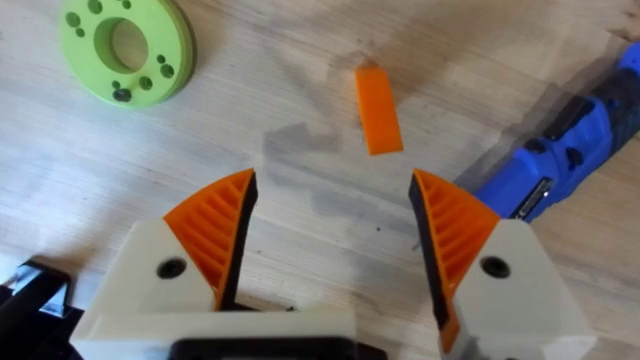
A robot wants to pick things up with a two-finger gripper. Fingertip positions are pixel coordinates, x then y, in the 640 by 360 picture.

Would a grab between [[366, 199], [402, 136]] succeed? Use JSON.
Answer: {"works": false, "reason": "finger_hits_object"}

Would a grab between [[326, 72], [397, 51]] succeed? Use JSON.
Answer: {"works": false, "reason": "misses"}

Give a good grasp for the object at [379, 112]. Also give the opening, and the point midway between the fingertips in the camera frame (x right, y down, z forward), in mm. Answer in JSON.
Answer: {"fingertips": [[342, 114], [410, 103]], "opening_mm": 43, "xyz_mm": [32, -41, 229]}

